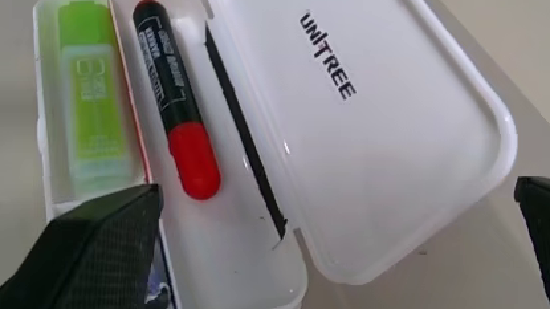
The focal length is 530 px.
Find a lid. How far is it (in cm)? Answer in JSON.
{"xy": [383, 131], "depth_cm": 18.3}
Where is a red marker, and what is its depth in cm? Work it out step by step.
Location: (190, 142)
Opposite edges: (158, 105), (193, 93)
Span in the image = sqrt((193 - 158)**2 + (105 - 93)**2) = 37 px
Actual span ~ 1.7 cm
Distance = focal length * actual span / span in the image = 530 * 1.7 / 37 = 24.4 cm
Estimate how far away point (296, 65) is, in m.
0.227
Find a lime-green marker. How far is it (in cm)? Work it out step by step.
Location: (92, 94)
Opposite edges: (62, 99), (122, 93)
Span in the image = sqrt((122 - 62)**2 + (99 - 93)**2) = 60 px
Actual span ~ 2.6 cm
Distance = focal length * actual span / span in the image = 530 * 2.6 / 60 = 23.0 cm
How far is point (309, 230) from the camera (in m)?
0.206
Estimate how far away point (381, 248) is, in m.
0.176
